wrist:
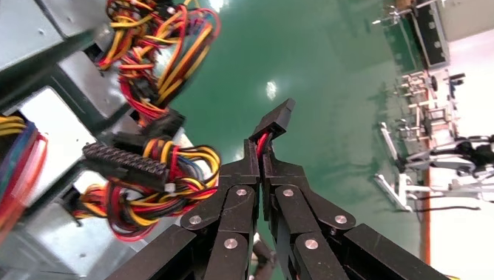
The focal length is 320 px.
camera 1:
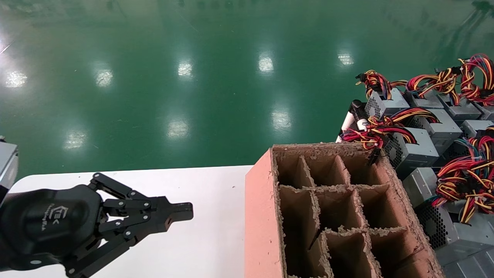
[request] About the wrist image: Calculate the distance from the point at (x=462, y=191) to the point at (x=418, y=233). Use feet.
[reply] approx. 3.4ft
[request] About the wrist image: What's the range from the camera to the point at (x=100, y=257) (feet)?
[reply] approx. 1.0ft
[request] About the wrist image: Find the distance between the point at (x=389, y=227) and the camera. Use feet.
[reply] approx. 13.0ft
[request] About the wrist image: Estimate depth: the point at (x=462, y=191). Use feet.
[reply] approx. 13.6ft
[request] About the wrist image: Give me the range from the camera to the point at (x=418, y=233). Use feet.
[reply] approx. 15.8ft
